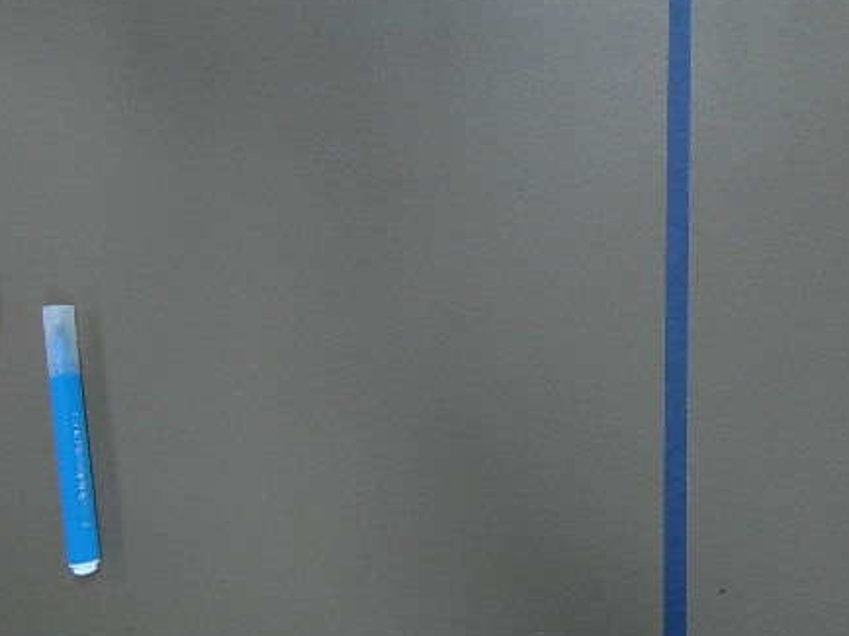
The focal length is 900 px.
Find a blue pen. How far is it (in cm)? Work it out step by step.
Location: (71, 441)
Edges: (57, 306), (86, 573)
Size in pixels = √((86 - 57)² + (573 - 306)²) = 269 px
Physical size ≈ 13.2 cm
Distance = focal length × physical size / size in pixels = 900 × 13.2 / 269 = 44.2 cm
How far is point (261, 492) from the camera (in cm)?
44.3
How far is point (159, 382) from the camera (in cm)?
45.1
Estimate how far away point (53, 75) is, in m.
0.461
